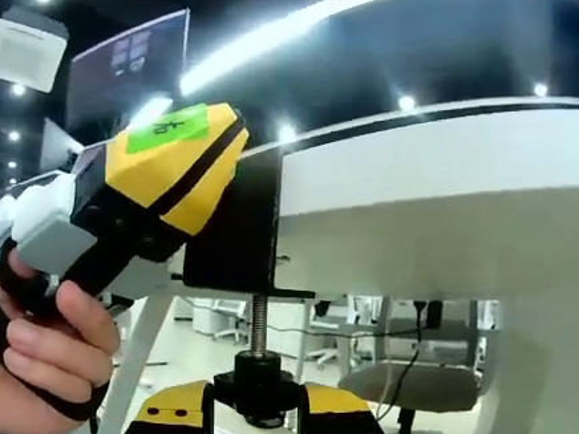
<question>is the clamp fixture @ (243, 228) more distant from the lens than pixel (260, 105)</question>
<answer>No.</answer>
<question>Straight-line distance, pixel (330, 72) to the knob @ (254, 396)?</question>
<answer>124.3 inches.</answer>
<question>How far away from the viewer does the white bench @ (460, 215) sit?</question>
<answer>3.0 inches.</answer>
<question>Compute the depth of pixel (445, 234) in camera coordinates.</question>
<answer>3.8 inches.</answer>
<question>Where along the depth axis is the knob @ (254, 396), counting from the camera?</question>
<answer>3.8 inches.</answer>
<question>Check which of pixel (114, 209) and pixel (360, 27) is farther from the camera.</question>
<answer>Pixel (360, 27).</answer>
